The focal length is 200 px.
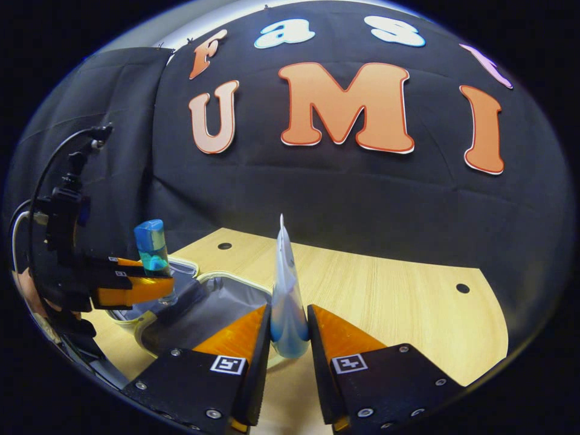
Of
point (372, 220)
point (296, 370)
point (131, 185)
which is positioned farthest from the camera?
point (131, 185)

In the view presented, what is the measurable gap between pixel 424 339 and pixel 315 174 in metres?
0.561

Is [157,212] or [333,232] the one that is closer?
[333,232]

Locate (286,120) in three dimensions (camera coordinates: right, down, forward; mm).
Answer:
(-8, -315, 492)

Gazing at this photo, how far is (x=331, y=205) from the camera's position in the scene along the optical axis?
569mm

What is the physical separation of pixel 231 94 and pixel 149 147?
0.593 metres

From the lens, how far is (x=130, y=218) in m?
0.715

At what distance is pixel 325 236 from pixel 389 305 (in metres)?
0.327

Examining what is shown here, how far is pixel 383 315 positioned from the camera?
355 mm

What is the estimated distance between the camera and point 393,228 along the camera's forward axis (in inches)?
20.48

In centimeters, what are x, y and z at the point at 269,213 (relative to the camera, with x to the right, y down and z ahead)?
(-7.3, -1.6, 67.6)

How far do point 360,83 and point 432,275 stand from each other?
66.3cm

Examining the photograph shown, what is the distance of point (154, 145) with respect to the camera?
0.781 meters

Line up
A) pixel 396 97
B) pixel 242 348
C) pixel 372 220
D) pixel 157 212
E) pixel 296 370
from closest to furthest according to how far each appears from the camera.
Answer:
pixel 242 348 → pixel 296 370 → pixel 396 97 → pixel 372 220 → pixel 157 212

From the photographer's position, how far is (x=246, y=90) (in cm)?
49.1

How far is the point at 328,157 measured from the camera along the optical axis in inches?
19.64

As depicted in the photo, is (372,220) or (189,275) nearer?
(189,275)

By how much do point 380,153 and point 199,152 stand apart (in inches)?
25.33

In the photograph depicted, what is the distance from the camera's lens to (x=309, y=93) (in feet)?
1.405

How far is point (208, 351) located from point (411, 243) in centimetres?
61.3

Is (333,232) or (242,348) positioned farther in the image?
(333,232)

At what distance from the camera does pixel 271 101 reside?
480 millimetres

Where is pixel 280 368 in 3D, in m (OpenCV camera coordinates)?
(-0.015, 0.299, 0.239)
